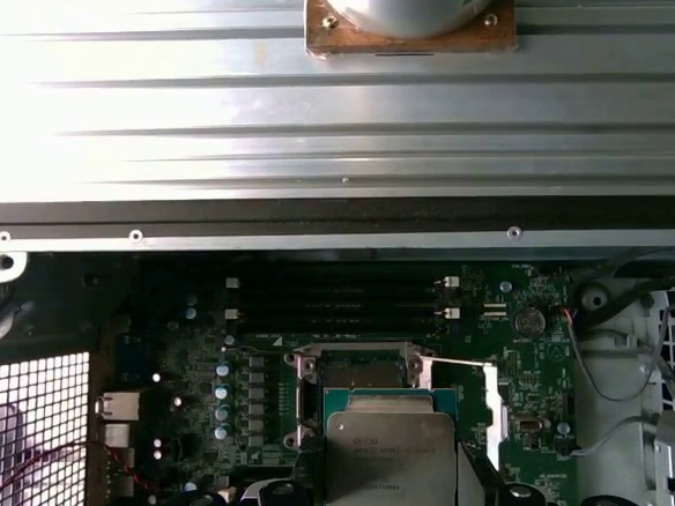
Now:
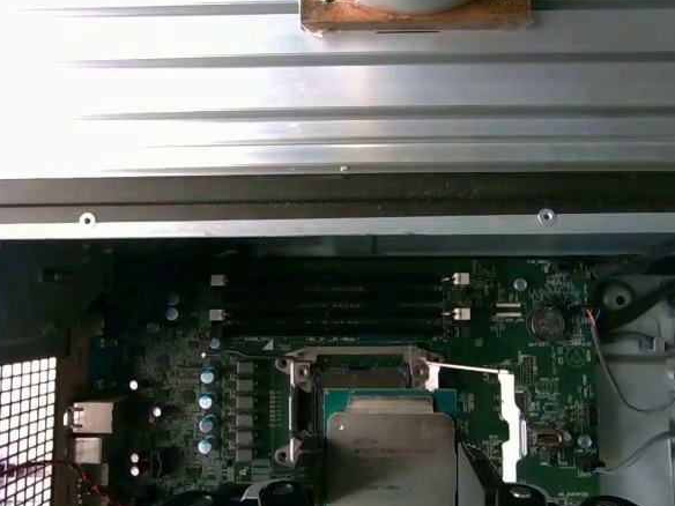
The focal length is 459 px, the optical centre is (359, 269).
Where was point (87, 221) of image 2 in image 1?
[135, 236]
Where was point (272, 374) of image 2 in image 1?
[281, 368]
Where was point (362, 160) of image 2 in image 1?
[361, 172]
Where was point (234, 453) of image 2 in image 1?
[246, 439]
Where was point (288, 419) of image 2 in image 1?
[295, 408]
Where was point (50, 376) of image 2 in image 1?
[84, 368]
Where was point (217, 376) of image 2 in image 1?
[232, 369]
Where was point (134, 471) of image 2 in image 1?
[157, 455]
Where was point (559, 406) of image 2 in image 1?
[541, 396]
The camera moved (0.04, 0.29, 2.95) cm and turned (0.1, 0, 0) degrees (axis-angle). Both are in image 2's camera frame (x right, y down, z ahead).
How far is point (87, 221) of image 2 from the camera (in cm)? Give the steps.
Same point in image 1: (135, 236)
Lens distortion: small
With the camera's turn undone = (135, 236) rotated by (-0.1, 0, 0) degrees = (135, 237)
Disparity in x = 135 - 87 = 48 px
Pixels from centre = 135 - 359 = -224 px
Depth = (focal length * move right - pixels from centre * move ahead) / disparity = (459 * 0.04 - (-224) * 2.95) / 48 = (18.36 - (-660.8)) / 48 = 679.16 / 48 = 14.1 cm
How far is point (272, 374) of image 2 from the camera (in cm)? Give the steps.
Same point in image 1: (281, 368)
Lens distortion: small
With the camera's turn undone = (281, 368) rotated by (-0.1, 0, 0) degrees = (281, 369)
Disparity in x = 281 - 272 = 9 px, too small to triangulate
Depth ~ 27.9 cm
